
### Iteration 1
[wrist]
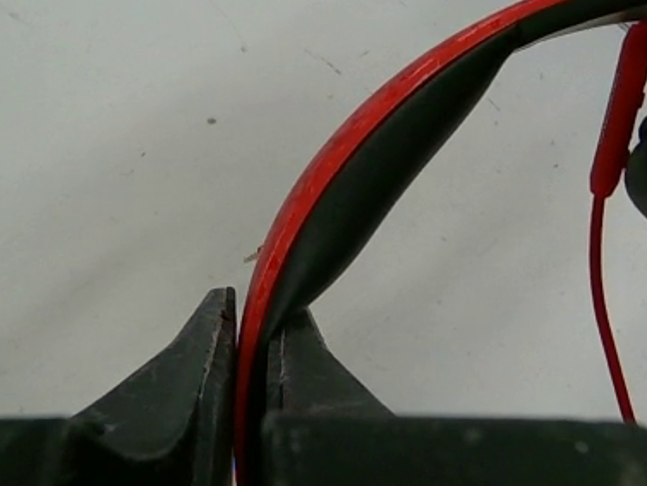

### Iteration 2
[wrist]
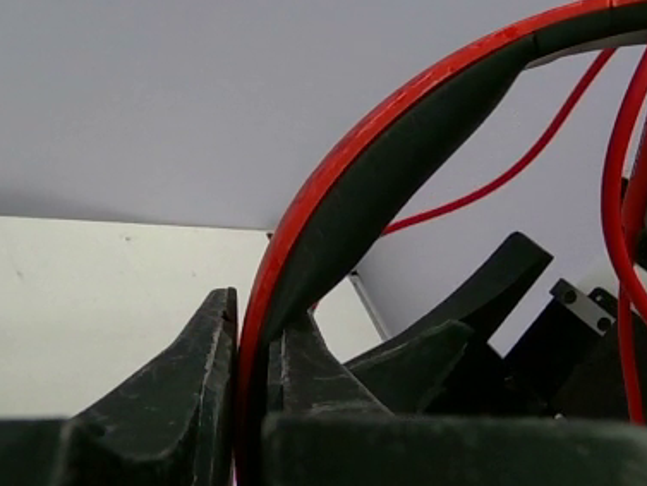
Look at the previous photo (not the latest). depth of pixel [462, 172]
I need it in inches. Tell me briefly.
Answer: Pixel [462, 172] sits 19.9 inches from the camera.
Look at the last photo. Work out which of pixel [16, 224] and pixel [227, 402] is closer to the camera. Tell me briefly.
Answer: Of pixel [16, 224] and pixel [227, 402], the camera is closer to pixel [227, 402].
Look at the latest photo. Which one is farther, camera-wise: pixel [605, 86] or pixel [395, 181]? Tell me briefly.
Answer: Seen from the camera, of pixel [605, 86] and pixel [395, 181] the further one is pixel [605, 86].
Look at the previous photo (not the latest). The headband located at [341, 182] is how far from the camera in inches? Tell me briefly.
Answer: Relative to the camera, the headband located at [341, 182] sits at a depth of 4.7 inches.
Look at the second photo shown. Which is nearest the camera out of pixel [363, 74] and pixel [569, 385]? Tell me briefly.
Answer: Of pixel [363, 74] and pixel [569, 385], the lower depth value goes to pixel [569, 385].
